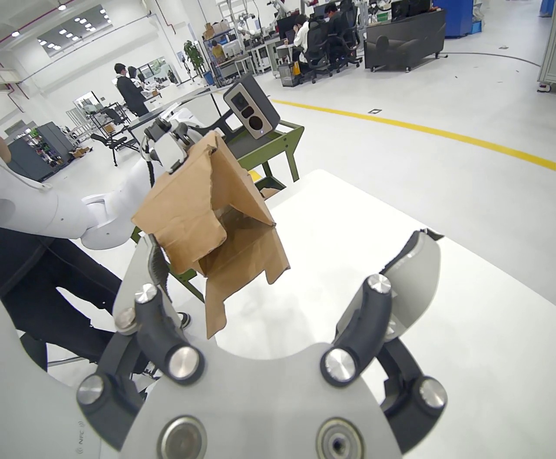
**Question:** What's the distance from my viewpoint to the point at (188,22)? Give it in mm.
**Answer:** It's roughly 4612 millimetres from the lens.

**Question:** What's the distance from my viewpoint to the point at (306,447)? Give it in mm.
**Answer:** It's roughly 45 millimetres from the lens.

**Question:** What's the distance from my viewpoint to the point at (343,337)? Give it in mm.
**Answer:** It's roughly 66 millimetres from the lens.

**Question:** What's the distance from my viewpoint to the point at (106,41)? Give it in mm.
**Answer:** It's roughly 4462 millimetres from the lens.

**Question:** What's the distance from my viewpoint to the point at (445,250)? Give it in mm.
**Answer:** It's roughly 455 millimetres from the lens.

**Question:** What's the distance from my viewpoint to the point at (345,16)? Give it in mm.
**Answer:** It's roughly 3458 millimetres from the lens.

